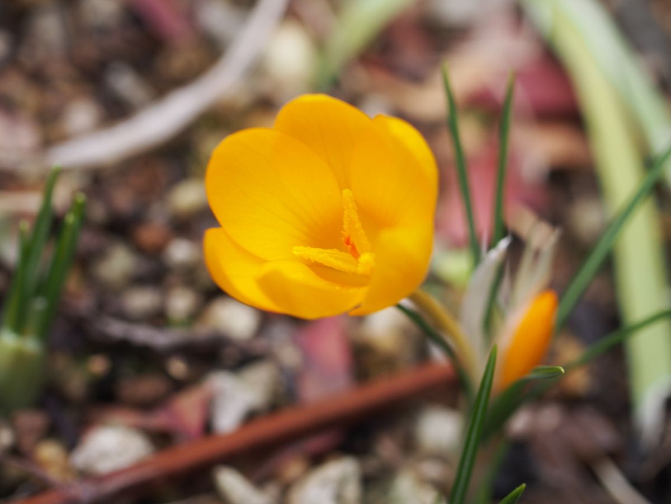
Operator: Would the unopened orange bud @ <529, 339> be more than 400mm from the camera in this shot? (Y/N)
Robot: N
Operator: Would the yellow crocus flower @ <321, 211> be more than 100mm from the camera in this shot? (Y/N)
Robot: Y
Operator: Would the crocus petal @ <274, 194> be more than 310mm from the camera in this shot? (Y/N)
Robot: N
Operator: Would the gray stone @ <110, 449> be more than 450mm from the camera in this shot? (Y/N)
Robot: N
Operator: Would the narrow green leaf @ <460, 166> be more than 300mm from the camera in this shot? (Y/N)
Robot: N
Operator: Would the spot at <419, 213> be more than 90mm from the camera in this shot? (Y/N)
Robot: Y
